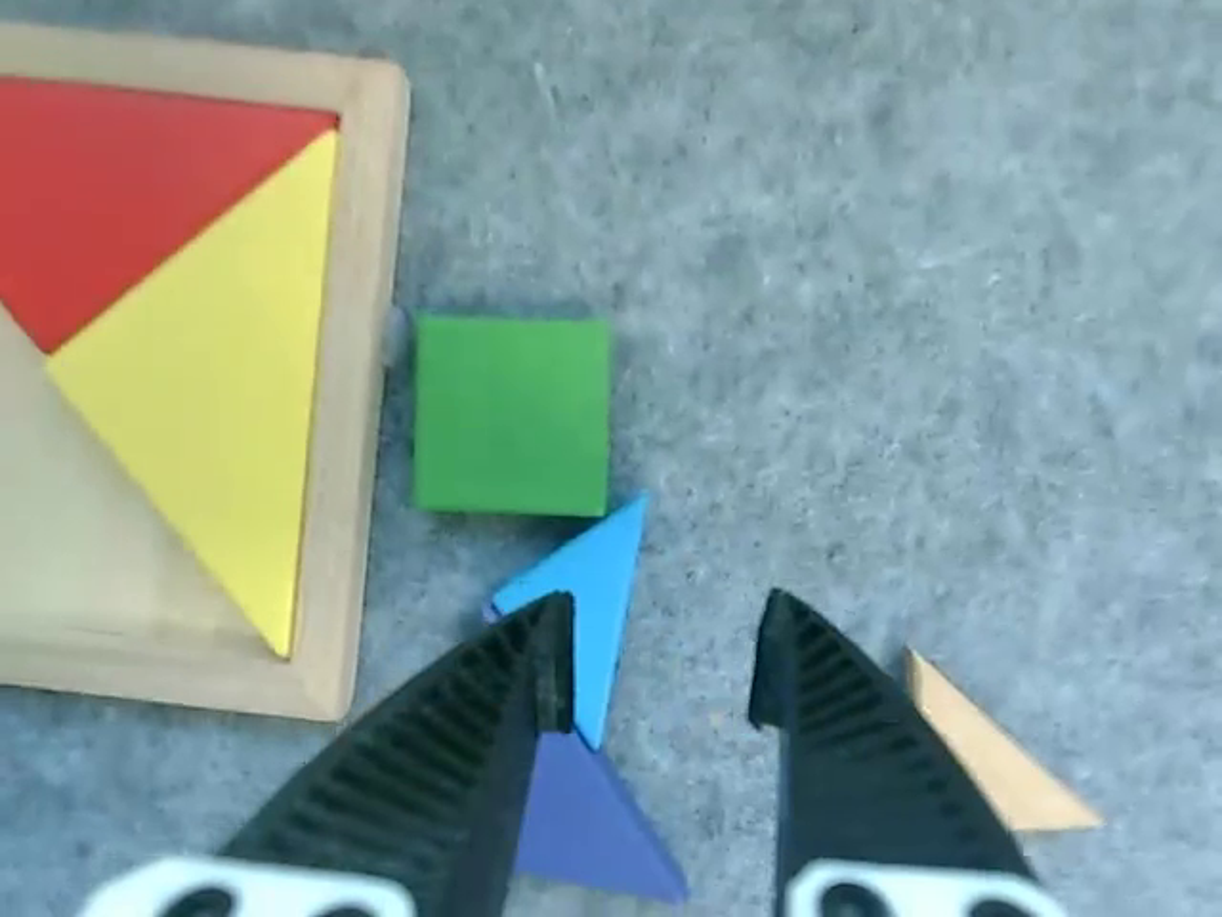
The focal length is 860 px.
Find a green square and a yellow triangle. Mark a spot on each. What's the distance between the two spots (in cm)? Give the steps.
Green square: pixel (510, 392), depth ≈ 15.7 cm
Yellow triangle: pixel (188, 377), depth ≈ 15.7 cm
Gap across the image ≈ 5.9 cm
Depth gap = 15.7 - 15.7 = 0.0 cm
Straight-line distance = sqrt(gap across the image^2 + depth gap^2) = sqrt(5.9^2 + 0.0^2) = 5.9 cm
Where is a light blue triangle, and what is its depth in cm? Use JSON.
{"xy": [592, 568], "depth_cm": 15.9}
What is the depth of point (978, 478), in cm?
16.8
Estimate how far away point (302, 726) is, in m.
0.169
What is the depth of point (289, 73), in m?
0.157
